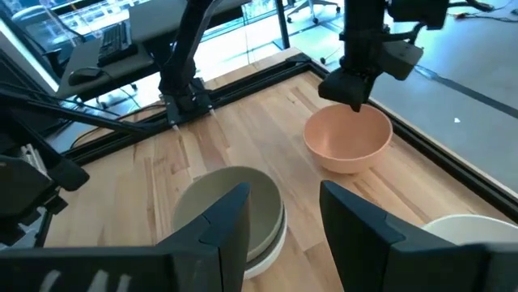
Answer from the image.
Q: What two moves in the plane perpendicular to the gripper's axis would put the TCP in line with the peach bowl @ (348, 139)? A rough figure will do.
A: The gripper should go 0.16 m right and 0.12 m down.
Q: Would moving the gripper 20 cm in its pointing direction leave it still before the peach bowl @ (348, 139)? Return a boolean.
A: True
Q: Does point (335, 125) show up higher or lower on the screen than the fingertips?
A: In the shot, point (335, 125) appears higher than the fingertips.
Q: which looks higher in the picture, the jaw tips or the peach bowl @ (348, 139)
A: The peach bowl @ (348, 139) is higher in the picture.
